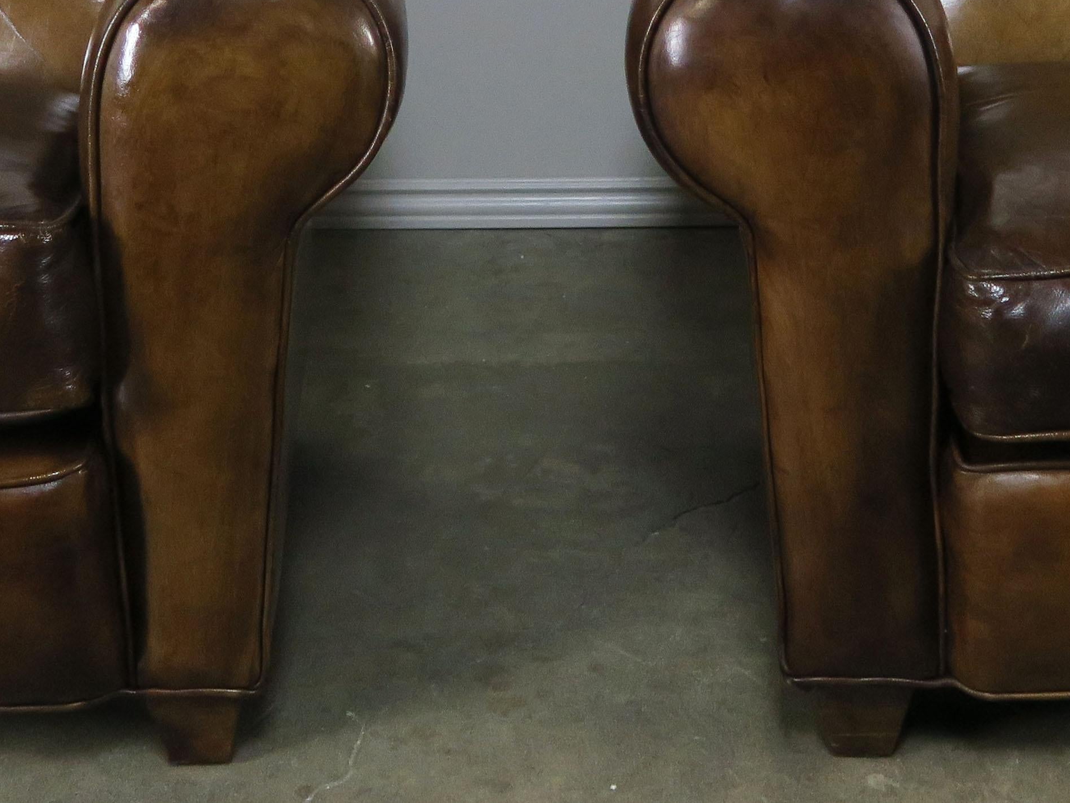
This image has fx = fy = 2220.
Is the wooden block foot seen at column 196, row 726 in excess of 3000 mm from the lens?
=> no
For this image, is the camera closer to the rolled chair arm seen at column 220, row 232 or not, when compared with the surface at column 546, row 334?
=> yes
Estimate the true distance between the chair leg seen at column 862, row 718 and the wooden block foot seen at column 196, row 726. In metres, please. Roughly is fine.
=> 0.47
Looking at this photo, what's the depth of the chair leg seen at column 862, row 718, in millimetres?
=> 1563
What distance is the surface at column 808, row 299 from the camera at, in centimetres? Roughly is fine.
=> 145
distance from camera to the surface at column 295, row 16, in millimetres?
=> 1411
